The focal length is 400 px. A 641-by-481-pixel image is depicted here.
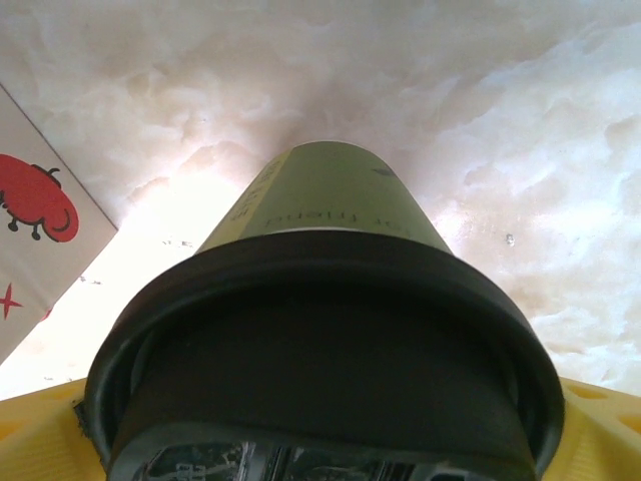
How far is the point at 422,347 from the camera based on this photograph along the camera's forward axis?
0.059m

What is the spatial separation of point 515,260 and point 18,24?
217 mm

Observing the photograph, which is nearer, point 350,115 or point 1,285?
point 1,285

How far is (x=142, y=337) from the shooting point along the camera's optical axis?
0.207 feet

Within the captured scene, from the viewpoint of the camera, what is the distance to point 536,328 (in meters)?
0.201

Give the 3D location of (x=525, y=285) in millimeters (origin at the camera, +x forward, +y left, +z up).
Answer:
(187, -98, -19)

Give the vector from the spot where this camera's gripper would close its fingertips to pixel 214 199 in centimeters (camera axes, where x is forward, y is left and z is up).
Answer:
(7.6, 4.6, 5.5)

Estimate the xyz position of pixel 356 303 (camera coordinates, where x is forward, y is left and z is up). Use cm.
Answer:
(6.1, -0.5, -0.9)

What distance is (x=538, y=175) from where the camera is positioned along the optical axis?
0.524 ft

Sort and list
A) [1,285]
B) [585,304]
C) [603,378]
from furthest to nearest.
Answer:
[603,378] > [585,304] > [1,285]

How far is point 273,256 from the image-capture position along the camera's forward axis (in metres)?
0.059

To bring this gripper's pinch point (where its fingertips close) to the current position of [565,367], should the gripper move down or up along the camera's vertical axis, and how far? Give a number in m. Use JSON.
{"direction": "down", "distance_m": 0.032}

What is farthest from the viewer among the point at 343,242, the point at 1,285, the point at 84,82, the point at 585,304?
the point at 585,304

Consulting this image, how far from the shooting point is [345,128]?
0.499ft

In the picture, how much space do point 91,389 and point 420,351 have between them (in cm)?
5.5

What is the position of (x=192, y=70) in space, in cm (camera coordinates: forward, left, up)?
(14.3, 4.7, 6.4)

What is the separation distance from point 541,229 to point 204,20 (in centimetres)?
15.9

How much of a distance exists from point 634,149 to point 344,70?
119mm

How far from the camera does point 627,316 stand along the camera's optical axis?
196 mm

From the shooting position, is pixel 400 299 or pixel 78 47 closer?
pixel 400 299

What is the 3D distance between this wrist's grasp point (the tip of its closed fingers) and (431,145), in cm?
10.6

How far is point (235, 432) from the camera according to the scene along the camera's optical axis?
0.163 feet

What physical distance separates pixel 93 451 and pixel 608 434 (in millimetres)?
99

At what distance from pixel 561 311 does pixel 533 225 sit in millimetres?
54

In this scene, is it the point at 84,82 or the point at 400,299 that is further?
the point at 84,82

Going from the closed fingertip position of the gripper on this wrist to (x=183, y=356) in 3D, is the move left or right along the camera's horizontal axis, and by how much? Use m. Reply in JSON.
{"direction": "left", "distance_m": 0.021}

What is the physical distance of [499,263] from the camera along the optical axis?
0.181 metres
